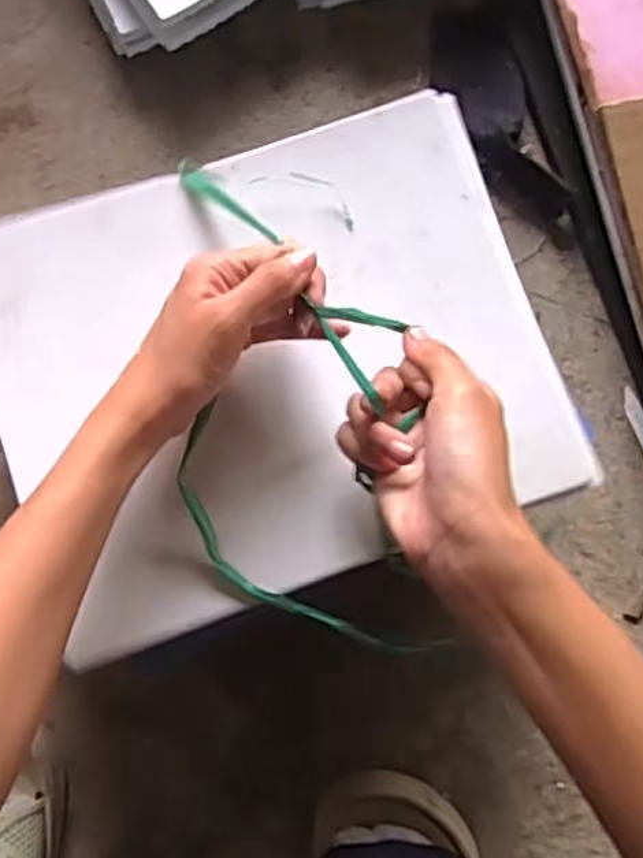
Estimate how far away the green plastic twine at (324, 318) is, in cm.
38.6
